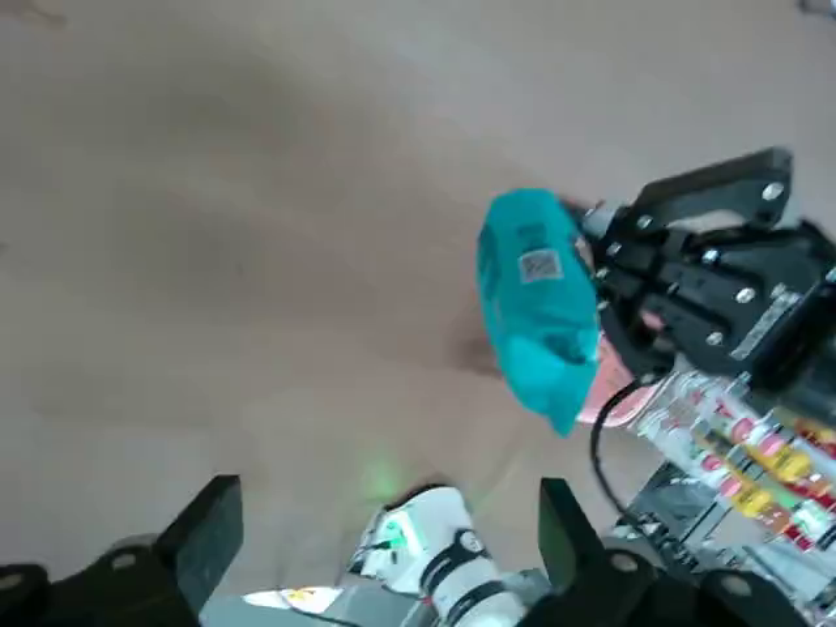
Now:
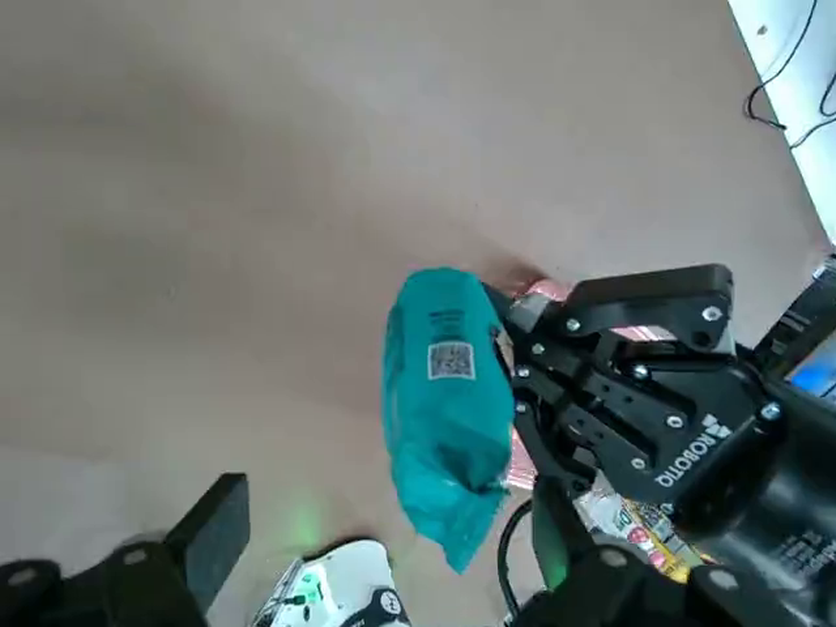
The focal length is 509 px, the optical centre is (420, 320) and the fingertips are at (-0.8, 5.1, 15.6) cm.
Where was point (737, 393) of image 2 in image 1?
[803, 263]
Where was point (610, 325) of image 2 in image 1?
[678, 219]
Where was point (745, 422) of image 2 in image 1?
[811, 288]
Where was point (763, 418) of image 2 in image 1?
[827, 283]
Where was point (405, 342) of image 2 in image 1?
[498, 255]
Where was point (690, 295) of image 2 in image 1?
[751, 179]
